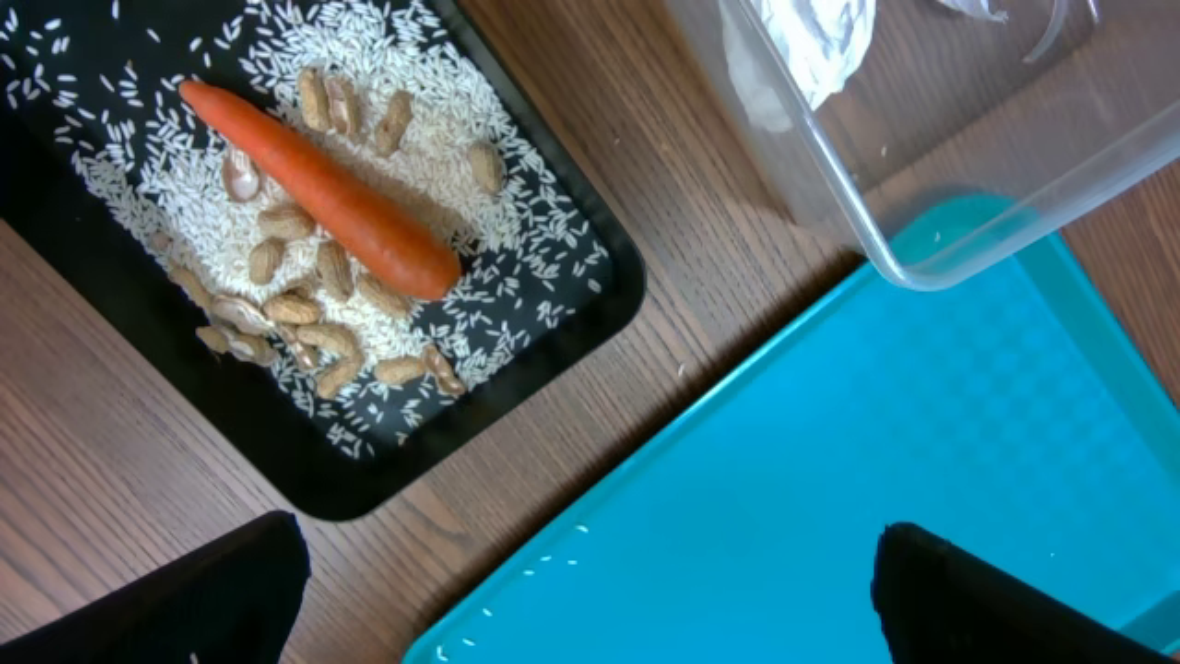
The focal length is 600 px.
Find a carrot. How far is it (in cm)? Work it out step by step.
Pixel: (391, 242)
Edge pixels: (187, 81), (449, 290)
Apparent size = √((449 − 187)² + (290 − 81)²) = 335 px
Physical size ≈ 13.6 cm
Distance = focal length × physical size / apparent size = 600 × 13.6 / 335 = 24.4 cm
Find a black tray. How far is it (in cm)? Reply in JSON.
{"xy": [334, 486], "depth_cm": 28.4}
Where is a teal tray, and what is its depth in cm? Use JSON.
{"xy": [961, 412], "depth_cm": 31.0}
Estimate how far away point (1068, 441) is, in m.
0.32
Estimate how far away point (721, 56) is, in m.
0.26
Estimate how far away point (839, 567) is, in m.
0.33
